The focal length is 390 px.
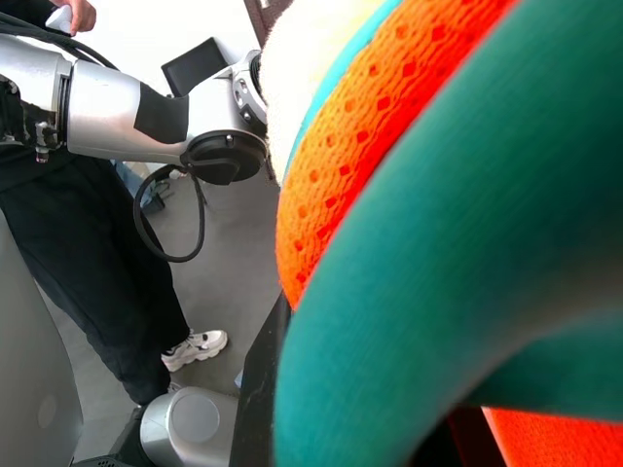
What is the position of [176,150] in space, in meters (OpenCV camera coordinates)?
(-0.104, -0.067, 0.308)

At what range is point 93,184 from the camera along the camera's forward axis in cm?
84.9

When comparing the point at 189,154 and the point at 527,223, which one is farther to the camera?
the point at 189,154

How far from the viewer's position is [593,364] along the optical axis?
5.8 cm

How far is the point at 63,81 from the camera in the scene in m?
0.27

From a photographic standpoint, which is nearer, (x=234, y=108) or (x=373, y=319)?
(x=373, y=319)

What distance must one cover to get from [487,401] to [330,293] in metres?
0.03

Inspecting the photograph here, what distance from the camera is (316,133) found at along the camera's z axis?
5.8 centimetres

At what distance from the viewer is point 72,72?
272 millimetres

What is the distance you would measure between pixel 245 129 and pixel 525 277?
0.28 m

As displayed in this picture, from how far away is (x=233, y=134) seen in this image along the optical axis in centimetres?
30.1

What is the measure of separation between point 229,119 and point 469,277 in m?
0.28

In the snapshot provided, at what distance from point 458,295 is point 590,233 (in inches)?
0.73

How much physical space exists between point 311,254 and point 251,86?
25.5cm

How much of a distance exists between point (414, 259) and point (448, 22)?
34 mm

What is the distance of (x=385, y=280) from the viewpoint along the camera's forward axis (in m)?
0.05

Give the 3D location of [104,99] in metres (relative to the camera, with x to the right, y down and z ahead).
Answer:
(-0.147, -0.098, 0.278)

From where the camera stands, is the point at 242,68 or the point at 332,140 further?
the point at 242,68

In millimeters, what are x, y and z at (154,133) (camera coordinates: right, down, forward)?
(-118, -77, 296)

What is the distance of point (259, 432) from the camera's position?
0.06m

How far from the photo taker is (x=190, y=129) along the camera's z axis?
30.6 centimetres
